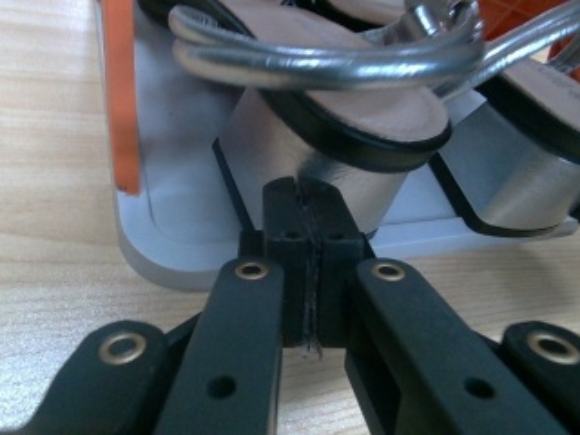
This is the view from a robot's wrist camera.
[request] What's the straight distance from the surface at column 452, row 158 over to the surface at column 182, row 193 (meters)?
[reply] Around 0.114 meters.
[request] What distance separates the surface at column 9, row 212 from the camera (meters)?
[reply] Around 0.116 meters.
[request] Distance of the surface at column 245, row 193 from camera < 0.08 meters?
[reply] No.
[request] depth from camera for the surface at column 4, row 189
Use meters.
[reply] Around 0.120 meters.
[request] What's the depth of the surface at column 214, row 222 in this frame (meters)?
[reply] Around 0.128 meters.
